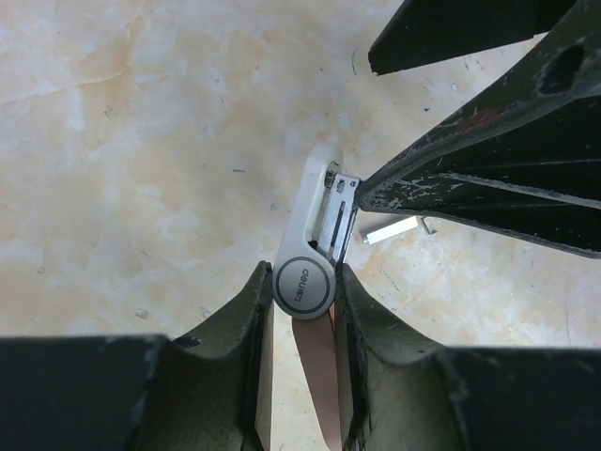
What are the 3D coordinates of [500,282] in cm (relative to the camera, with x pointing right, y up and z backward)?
(14.0, -4.0, -26.2)

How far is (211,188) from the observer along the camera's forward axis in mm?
226

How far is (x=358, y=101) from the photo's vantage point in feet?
0.785

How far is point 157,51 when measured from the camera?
0.714ft

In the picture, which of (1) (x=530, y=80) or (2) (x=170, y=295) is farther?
(2) (x=170, y=295)

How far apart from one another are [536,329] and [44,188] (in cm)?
34.2

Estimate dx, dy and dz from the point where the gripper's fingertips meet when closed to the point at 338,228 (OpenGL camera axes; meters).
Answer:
(0.012, 0.018, 0.011)

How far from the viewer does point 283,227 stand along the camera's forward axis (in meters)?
0.234

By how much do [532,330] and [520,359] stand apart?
11.24 inches

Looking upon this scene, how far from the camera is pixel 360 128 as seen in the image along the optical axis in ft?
0.788

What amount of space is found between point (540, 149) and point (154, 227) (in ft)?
0.654

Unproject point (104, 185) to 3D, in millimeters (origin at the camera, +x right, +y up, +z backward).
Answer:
(-119, 24, -216)

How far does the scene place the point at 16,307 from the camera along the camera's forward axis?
0.210m

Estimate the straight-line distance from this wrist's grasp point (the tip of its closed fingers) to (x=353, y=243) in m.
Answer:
0.098

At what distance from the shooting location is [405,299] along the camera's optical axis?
250 millimetres

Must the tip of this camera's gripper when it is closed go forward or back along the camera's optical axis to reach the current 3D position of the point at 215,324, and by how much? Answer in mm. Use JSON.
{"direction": "back", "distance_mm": 63}

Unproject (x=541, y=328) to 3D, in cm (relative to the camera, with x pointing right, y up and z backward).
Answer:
(17.5, -7.6, -26.9)

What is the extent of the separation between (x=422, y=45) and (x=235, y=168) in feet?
0.409

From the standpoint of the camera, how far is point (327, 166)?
0.136 metres

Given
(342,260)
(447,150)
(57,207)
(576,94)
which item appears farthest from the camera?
(57,207)

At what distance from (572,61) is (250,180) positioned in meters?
0.182

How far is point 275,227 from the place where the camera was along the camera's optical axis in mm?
234

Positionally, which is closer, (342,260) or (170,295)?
(342,260)

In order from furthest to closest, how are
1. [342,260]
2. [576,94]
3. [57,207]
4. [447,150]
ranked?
[57,207], [342,260], [447,150], [576,94]

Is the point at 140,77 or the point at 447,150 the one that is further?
the point at 140,77

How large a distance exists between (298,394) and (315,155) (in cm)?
17.2

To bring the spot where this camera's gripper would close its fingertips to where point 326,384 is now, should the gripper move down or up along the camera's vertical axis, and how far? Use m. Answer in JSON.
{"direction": "down", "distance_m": 0.041}
